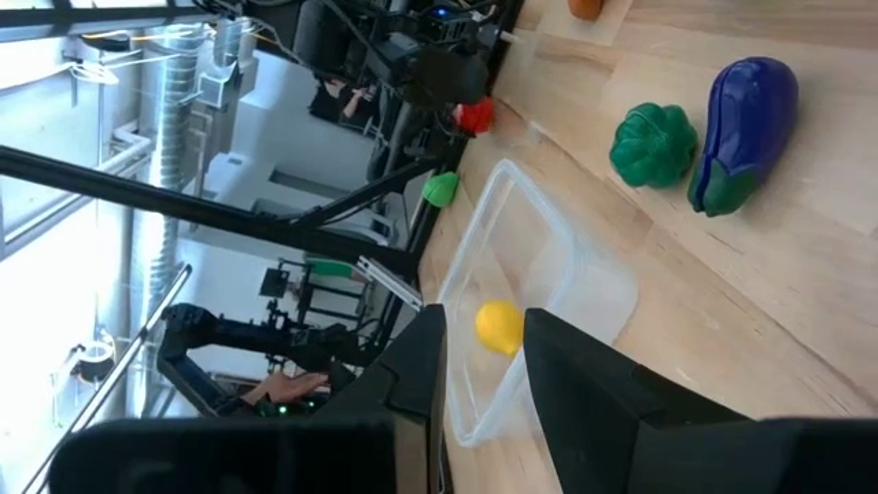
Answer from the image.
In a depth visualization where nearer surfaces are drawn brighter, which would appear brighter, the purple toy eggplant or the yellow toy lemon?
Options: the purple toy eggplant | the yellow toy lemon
the purple toy eggplant

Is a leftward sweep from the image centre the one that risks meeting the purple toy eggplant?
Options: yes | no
no

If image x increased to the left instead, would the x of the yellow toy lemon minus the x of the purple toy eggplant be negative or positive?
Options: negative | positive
positive

